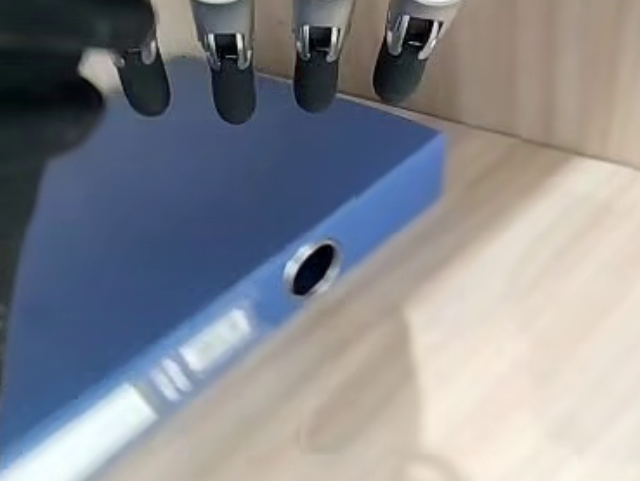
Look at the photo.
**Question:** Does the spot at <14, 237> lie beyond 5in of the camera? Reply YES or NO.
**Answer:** NO.

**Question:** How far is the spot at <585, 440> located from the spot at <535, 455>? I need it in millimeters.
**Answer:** Roughly 15mm in a straight line.

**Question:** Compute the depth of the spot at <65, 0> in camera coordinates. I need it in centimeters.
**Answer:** Roughly 4.8cm from the viewpoint.

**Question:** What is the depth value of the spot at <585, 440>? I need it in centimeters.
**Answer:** Around 18.4cm.

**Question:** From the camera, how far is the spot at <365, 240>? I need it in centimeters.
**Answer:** Estimated at 24.6cm.

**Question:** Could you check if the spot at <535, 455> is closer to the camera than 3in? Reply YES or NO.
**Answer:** NO.

